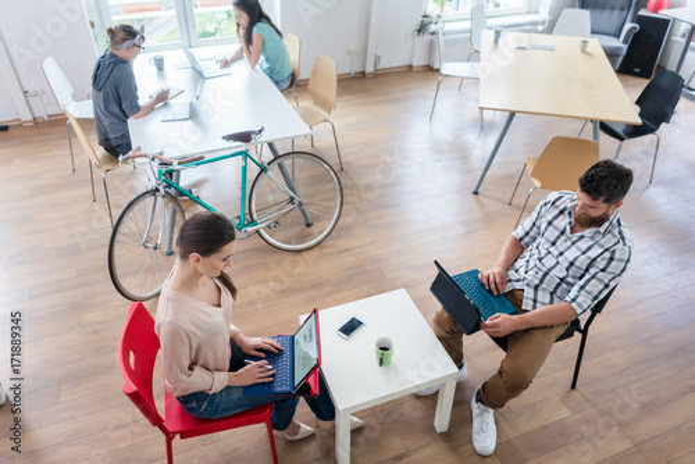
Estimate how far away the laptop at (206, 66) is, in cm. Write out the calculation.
Endpoints: (182, 49), (231, 73)
Actual span ≈ 39.0 cm
Apparent span = √((231 − 182)² + (73 − 49)²) = 55 px
Focal length ≈ 490 px
Depth = focal length × actual span ÷ apparent span = 490 × 39.0 ÷ 55 = 347.5 cm
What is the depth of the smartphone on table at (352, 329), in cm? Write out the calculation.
Endpoints: (340, 336), (359, 319)
Actual span ≈ 10.4 cm
Apparent span = √((359 − 340)² + (336 − 319)²) = 25 px
Depth = focal length × actual span ÷ apparent span = 490 × 10.4 ÷ 25 = 203.8 cm
